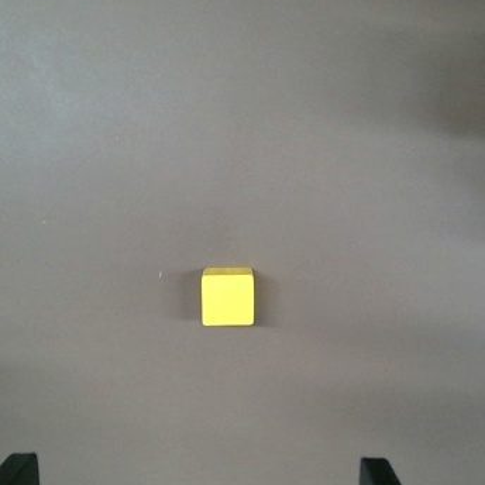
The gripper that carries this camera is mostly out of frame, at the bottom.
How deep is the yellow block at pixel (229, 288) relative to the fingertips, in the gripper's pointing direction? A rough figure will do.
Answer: approximately 0.36m
